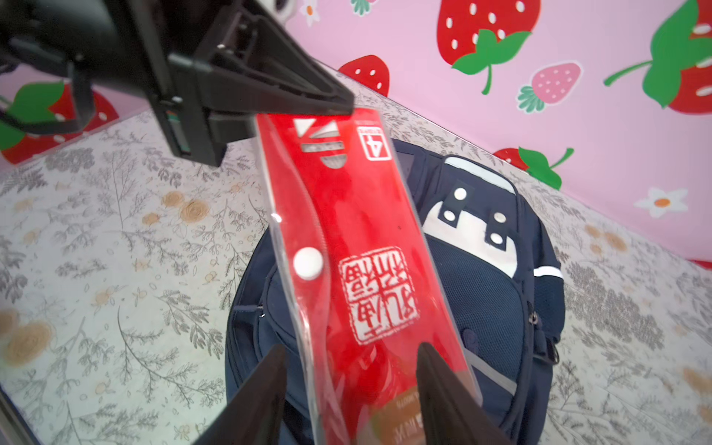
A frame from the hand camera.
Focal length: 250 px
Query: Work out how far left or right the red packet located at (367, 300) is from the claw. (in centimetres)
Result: right: 0.8 centimetres
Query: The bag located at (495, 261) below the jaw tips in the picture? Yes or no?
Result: no
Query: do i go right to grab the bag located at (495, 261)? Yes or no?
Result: yes
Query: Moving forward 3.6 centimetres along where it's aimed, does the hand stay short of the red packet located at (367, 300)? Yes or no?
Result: no
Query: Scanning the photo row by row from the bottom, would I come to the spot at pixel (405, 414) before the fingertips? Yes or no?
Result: yes
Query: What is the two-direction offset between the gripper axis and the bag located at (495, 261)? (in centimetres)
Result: right: 16.5 centimetres, then down: 8.2 centimetres
